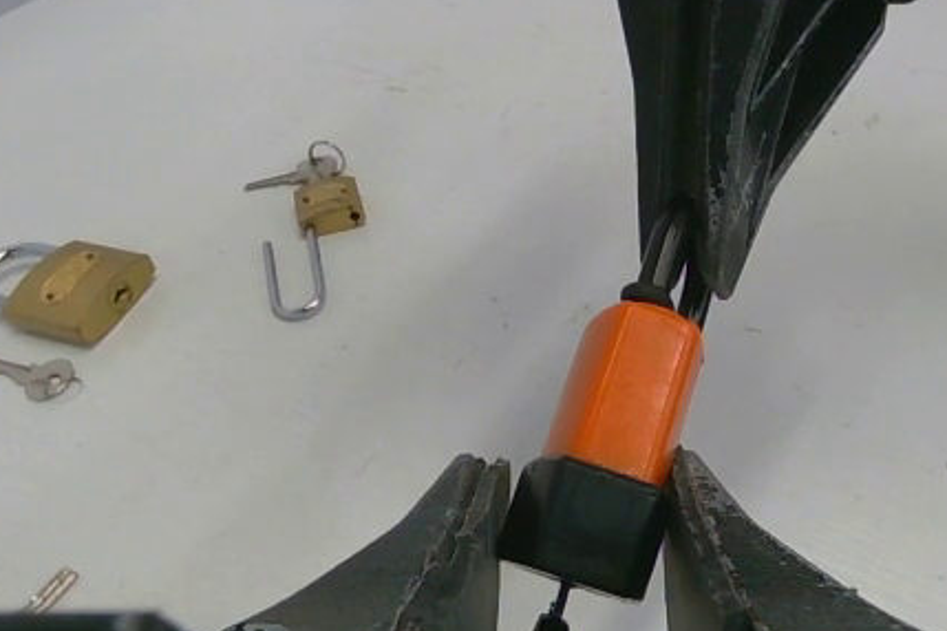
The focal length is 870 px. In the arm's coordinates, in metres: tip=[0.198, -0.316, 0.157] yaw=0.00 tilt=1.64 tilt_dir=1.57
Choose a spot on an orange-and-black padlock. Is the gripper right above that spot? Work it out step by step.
Orange-and-black padlock: at (588, 519)
Where the gripper would land: (586, 473)
Error right in the image ≈ 0.001 m
Error up in the image ≈ -0.024 m
Image right, in the arm's axes = (cos(yaw), sin(yaw)) = (cos(0.00), sin(0.00)) = (1.000, 0.000)
Image up, in the arm's axes = (-sin(yaw), cos(yaw)) = (0.000, 1.000)
Move = error right · image right + error up · image up = 0.001 · (1.000, 0.000) + (-0.024) · (0.000, 1.000) = (0.001, -0.024) m
Target = tip + move = (0.198, -0.316) + (0.001, -0.024) = (0.199, -0.340) m
Distance to move = √(0.001² + (-0.024)²) = 0.024 m
Lined up (within 0.02 m)? 0.024 ≥ 0.02, so no
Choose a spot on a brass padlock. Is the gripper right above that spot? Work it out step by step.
Brass padlock: at (82, 287)
Where the gripper would land: (586, 473)
Error right in the image ≈ -0.212 m
Error up in the image ≈ 0.180 m
Image right, in the arm's axes = (cos(yaw), sin(yaw)) = (cos(0.00), sin(0.00)) = (1.000, 0.000)
Image up, in the arm's axes = (-sin(yaw), cos(yaw)) = (0.000, 1.000)
Move = error right · image right + error up · image up = -0.212 · (1.000, 0.000) + 0.180 · (0.000, 1.000) = (-0.212, 0.180) m
Target = tip + move = (0.198, -0.316) + (-0.212, 0.180) = (-0.014, -0.136) m
Distance to move = √((-0.212)² + 0.180²) = 0.278 m
Lined up (within 0.02 m)? 0.278 ≥ 0.02, so no
